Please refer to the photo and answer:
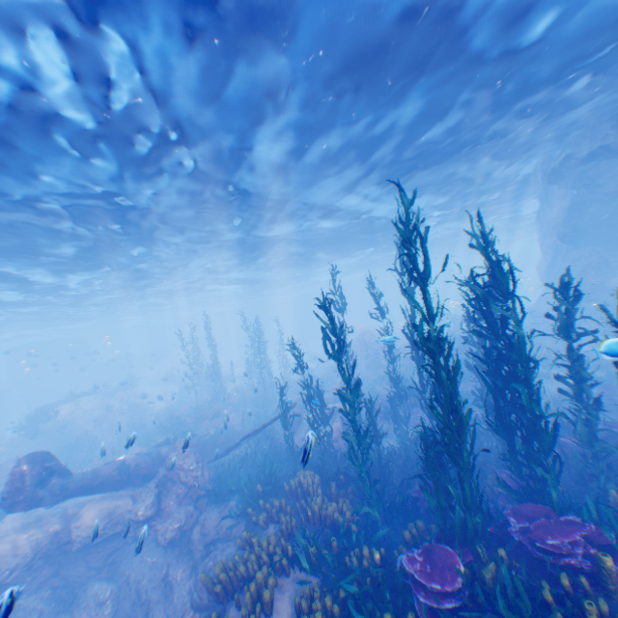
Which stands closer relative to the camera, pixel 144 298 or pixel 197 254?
pixel 197 254

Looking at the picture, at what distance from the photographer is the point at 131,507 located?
1118 centimetres

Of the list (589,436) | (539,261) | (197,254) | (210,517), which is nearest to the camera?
(589,436)

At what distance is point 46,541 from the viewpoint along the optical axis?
11492mm

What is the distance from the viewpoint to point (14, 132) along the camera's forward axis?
8.24 metres

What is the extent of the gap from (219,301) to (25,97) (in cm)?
4800

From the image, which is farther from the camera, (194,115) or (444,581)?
(194,115)

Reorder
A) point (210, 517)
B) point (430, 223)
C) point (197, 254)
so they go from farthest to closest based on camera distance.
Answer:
1. point (430, 223)
2. point (197, 254)
3. point (210, 517)

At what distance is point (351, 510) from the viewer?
8492 mm

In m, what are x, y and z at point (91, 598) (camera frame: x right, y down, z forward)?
(-7.71, 10.24, 10.94)

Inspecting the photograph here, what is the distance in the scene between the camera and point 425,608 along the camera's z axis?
5.41 metres

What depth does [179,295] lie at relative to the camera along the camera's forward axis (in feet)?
131

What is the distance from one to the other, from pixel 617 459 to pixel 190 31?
1510cm

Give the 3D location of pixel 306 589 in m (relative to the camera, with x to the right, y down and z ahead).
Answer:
(-0.05, 5.74, 6.32)

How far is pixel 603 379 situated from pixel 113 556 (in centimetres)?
2515

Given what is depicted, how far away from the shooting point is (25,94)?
23.5 feet

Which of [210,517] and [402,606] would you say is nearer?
[402,606]

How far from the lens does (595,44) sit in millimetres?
9117

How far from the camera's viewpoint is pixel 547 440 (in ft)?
21.5

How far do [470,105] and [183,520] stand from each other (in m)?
18.4

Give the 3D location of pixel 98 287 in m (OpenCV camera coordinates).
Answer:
(-18.35, -1.90, 27.00)

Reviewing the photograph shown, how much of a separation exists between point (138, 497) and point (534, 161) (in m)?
25.1

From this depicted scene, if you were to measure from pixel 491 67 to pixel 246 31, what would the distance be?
7.35 m
